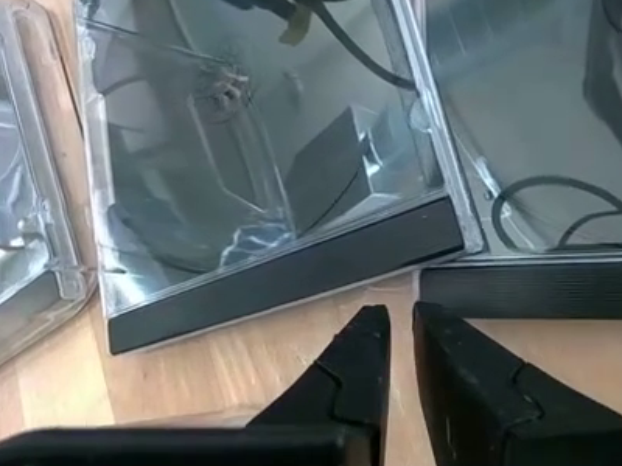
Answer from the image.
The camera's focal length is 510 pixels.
<question>What's the distance from my viewpoint to the point at (x=20, y=145)?
1. 14.7 centimeters
2. 6.7 centimeters
3. 21.8 centimeters
4. 9.9 centimeters</question>
<answer>3.</answer>
<question>I'd like the distance from the camera to the point at (x=90, y=382).
1. 18.5 centimeters
2. 10.4 centimeters</question>
<answer>1.</answer>
<question>What's the distance from my viewpoint to the point at (x=19, y=179)?
1. 10.6 centimeters
2. 5.2 centimeters
3. 44.2 centimeters
4. 21.6 centimeters</question>
<answer>4.</answer>
<question>I'd like to know the distance between the point at (x=19, y=179) and the point at (x=20, y=145).</question>
<answer>1.5 centimeters</answer>
<question>Tell me how far into the scene the point at (x=420, y=134) sits, measured from the camera.
1. 27.8 centimeters
2. 13.2 centimeters</question>
<answer>2.</answer>
<question>Which of the point at (x=78, y=64) and the point at (x=406, y=289) is at the front, depth-wise?
1. the point at (x=406, y=289)
2. the point at (x=78, y=64)</question>
<answer>1.</answer>
